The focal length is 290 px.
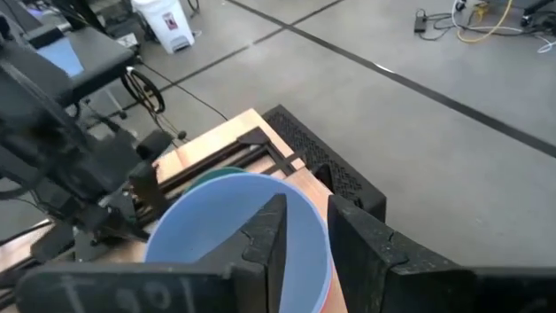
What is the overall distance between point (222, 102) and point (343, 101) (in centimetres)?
97.0

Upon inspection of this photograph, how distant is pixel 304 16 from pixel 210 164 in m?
2.96

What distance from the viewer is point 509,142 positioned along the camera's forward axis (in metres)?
1.46

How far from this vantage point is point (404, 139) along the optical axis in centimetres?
163.5

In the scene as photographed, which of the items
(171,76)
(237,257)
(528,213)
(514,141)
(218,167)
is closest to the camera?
(237,257)

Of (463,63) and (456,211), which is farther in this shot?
(463,63)

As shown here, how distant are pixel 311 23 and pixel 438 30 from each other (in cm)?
122.4

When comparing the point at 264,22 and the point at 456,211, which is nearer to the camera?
the point at 456,211

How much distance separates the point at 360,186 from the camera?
845 millimetres

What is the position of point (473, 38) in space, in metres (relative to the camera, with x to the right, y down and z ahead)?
(1.507, -0.909, 2.175)

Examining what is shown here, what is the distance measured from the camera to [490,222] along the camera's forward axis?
3.952ft

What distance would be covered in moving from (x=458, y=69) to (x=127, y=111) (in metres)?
2.77

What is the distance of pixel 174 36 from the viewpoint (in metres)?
3.17

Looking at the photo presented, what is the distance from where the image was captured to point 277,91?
2.28m

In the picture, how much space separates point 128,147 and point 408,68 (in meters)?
2.19

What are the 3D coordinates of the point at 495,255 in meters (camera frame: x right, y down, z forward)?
(0.863, 0.394, 1.112)

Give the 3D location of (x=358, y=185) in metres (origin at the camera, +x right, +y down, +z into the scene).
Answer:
(0.239, 0.087, 0.850)

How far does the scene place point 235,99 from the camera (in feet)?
7.63

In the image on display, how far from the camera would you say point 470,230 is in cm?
120.0

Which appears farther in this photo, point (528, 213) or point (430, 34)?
point (430, 34)

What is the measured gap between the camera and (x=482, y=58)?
1.99 metres

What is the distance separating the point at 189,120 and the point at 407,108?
159.6 cm

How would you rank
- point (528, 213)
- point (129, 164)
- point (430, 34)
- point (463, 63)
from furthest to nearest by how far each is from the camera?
point (430, 34) → point (463, 63) → point (528, 213) → point (129, 164)
